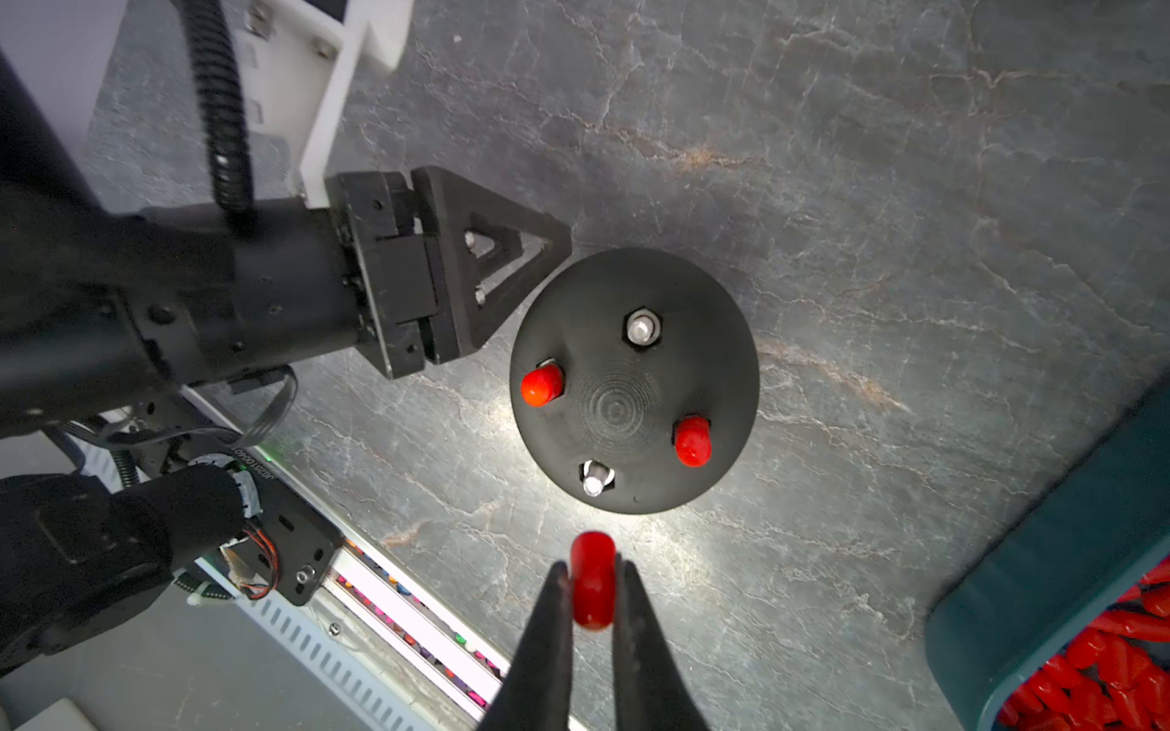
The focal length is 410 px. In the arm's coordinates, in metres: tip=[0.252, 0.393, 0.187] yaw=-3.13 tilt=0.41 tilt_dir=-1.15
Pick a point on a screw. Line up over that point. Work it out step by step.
Screw: at (643, 326)
Where the gripper would land: (590, 589)
Offset right in the image ~ 0.010 m
Offset up in the image ~ 0.056 m
Image right, in the arm's axes = (cos(yaw), sin(yaw)) = (cos(-3.13), sin(-3.13)) = (-1.000, -0.012)
Image up, in the arm's axes = (-sin(yaw), cos(yaw)) = (0.012, -1.000)
Move = offset right * image right + offset up * image up = 0.010 * (-1.000, -0.012) + 0.056 * (0.012, -1.000) = (-0.009, -0.056) m
New position = tip + move = (0.252, 0.393) + (-0.009, -0.056) = (0.243, 0.337) m
Length of the move = sqrt((-0.009)**2 + (-0.056)**2) = 0.057 m
Lined up before the move (within 0.02 m)? 0.057 >= 0.02, so no
